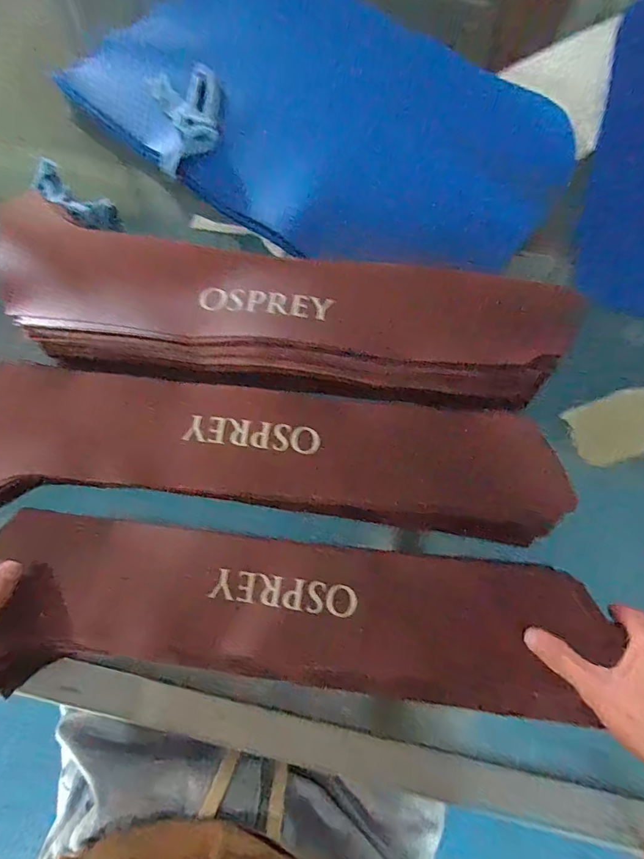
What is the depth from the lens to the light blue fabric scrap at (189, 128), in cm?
58.3
